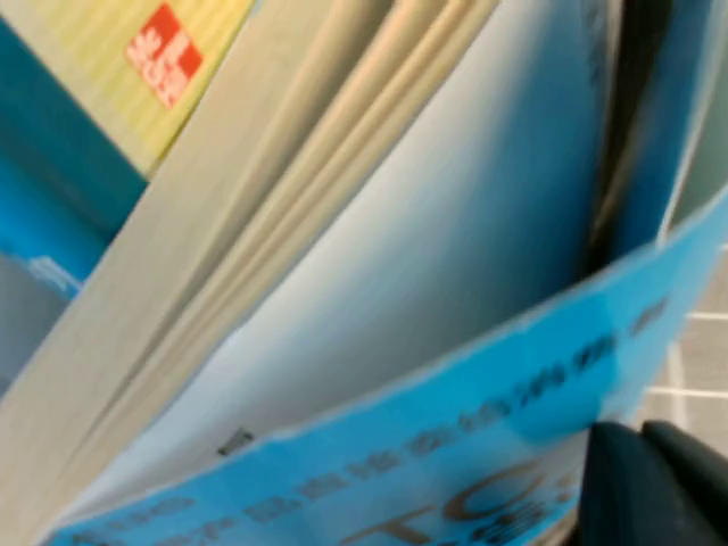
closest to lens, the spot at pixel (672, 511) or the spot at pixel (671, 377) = the spot at pixel (672, 511)
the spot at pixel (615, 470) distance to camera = 0.10 m
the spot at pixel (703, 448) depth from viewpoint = 0.10 m
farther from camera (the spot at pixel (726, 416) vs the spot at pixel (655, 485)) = the spot at pixel (726, 416)
